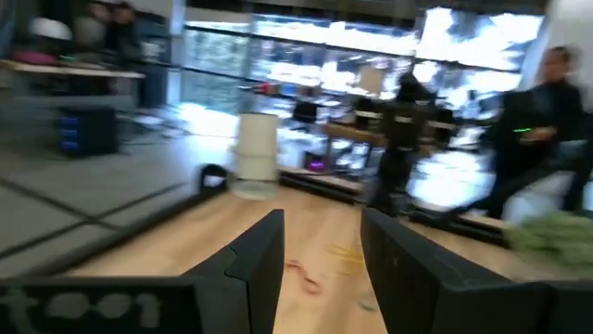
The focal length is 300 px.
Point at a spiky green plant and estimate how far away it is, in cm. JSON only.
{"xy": [550, 240], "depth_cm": 49.8}
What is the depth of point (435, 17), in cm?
341.8
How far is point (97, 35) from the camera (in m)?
3.352
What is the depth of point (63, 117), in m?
2.875
